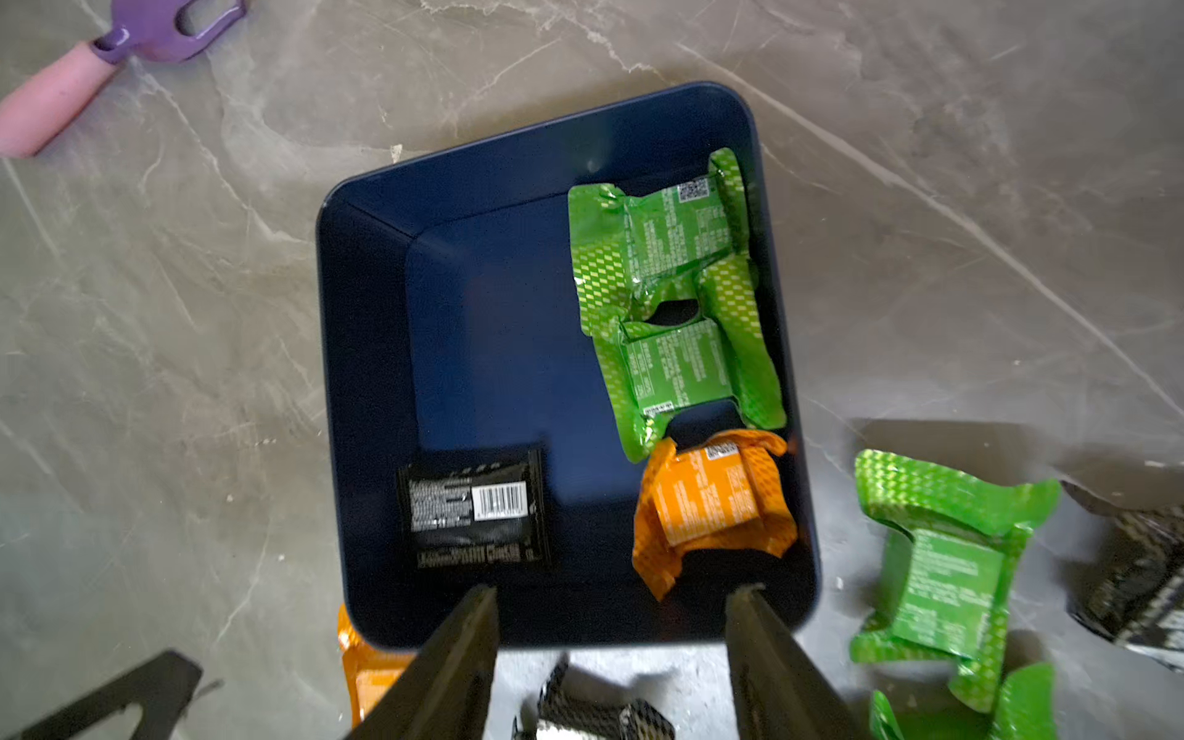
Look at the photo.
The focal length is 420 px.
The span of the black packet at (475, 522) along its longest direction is 0.07 m.
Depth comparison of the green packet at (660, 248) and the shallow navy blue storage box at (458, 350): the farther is the shallow navy blue storage box.
